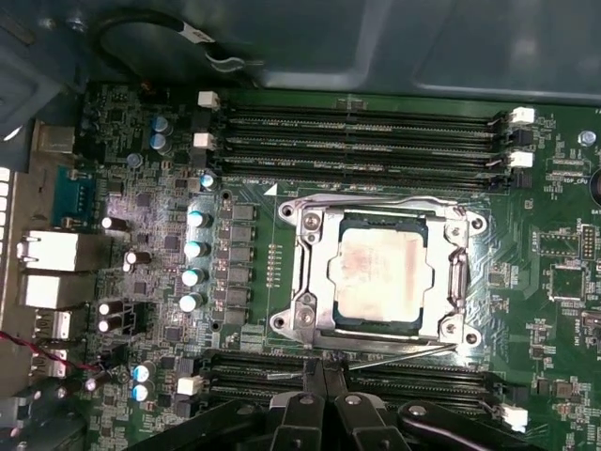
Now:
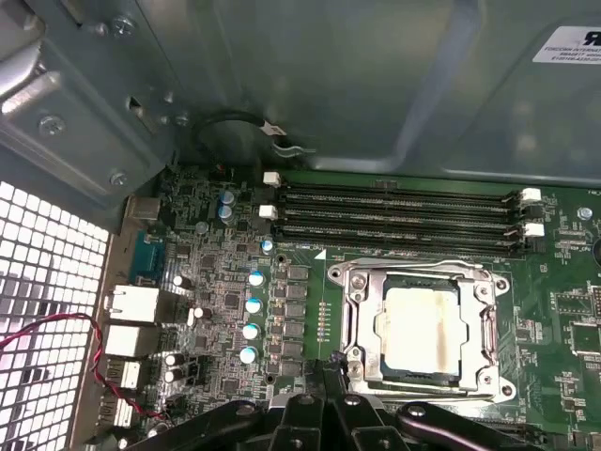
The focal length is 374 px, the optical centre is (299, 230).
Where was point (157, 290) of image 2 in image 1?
[76, 236]
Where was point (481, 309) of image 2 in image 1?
[450, 252]
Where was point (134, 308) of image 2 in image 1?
[52, 257]
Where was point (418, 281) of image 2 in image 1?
[381, 220]
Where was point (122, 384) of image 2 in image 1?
[53, 335]
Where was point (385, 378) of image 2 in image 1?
[338, 326]
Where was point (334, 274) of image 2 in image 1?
[286, 213]
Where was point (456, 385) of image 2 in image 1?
[416, 334]
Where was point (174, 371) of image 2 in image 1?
[110, 320]
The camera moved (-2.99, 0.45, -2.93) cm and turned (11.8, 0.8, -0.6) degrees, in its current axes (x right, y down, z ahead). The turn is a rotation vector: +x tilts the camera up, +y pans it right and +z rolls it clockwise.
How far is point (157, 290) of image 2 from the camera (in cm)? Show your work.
Match in image 1: (76, 236)
Lens distortion: small
Corrected for the turn = (76, 236) rotated by (-11.8, -0.8, 0.6) degrees = (63, 312)
Shift in x = 63 − 157 = -94 px
Pixels from centre = 63 − 299 = -236 px
Depth = (focal length × move right − pixels from centre × move ahead) / shift = (374 × (-2.99) − (-236) × (-2.93)) / (-94) = (-1118.26 − 691.48) / (-94) = -1809.74 / (-94) = 19.3 cm
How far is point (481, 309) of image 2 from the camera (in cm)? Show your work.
Match in image 1: (450, 252)
Lens distortion: small
Corrected for the turn = (450, 252) rotated by (-11.8, -0.8, 0.6) degrees = (448, 333)
Shift in x = 448 − 481 = -33 px
Pixels from centre = 448 − 299 = 149 px
Depth = (focal length × move right − pixels from centre × move ahead) / shift = (374 × (-2.99) − 149 × (-2.93)) / (-33) = (-1118.26 − (-436.57)) / (-33) = -681.69 / (-33) = 20.7 cm
